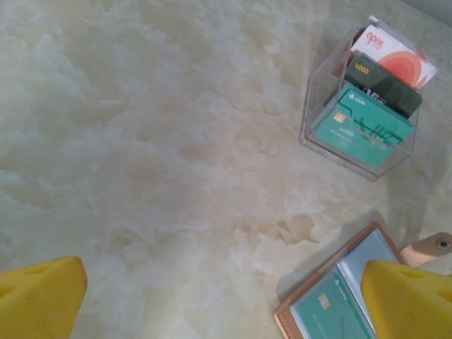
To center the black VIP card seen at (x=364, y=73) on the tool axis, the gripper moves 5.5 in to the right and 1.6 in up.
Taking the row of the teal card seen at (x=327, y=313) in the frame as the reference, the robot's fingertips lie above it.
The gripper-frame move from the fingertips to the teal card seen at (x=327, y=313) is 3.3 in to the right, 5.0 in down and 3.2 in forward.
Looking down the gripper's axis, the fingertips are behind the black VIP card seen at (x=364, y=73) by 8.6 in.
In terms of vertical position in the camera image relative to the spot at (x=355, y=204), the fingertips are further down.
